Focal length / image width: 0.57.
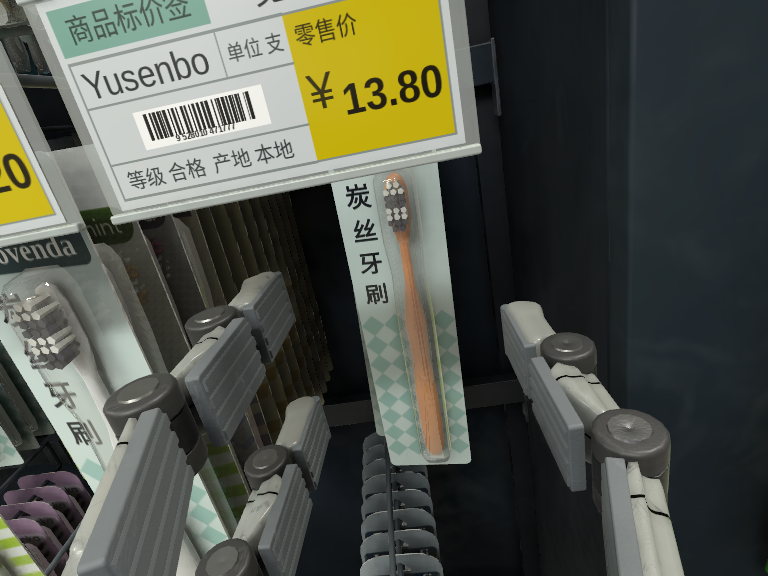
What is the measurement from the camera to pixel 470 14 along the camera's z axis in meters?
0.36

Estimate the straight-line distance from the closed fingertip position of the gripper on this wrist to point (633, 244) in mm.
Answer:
104

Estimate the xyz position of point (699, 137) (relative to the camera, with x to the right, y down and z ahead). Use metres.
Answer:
(0.112, -0.053, 0.158)

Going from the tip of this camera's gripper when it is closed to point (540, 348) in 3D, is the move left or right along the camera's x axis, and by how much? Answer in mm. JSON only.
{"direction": "right", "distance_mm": 39}

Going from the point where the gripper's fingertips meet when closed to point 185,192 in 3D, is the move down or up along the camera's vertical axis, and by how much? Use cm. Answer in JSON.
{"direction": "up", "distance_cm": 4.9}

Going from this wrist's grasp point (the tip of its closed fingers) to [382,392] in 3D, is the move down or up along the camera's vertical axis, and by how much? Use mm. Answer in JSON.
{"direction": "down", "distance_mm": 40}

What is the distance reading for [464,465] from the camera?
0.56m

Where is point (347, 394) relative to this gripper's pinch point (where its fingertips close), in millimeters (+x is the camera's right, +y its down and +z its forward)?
(-49, 97, 371)

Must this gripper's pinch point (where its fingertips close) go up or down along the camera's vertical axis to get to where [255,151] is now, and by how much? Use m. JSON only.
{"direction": "up", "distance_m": 0.057}

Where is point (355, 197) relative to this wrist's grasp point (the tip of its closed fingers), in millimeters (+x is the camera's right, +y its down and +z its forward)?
(-22, -76, 84)

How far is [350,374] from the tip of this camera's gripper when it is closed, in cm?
37.0

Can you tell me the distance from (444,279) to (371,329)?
55mm

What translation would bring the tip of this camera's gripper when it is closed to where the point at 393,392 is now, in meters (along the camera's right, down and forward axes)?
(0.000, 0.040, 0.137)

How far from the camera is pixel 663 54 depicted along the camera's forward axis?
0.15m

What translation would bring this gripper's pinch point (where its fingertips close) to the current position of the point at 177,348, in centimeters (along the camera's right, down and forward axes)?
(-9.5, -0.2, 3.9)

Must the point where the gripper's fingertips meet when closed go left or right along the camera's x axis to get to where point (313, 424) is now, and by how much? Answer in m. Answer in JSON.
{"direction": "left", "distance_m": 0.033}

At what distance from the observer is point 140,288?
179mm

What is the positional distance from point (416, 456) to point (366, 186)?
0.623ft

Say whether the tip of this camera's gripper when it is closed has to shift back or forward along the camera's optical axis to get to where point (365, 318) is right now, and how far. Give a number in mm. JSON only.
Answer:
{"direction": "forward", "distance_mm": 116}

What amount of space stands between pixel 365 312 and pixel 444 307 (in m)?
0.05
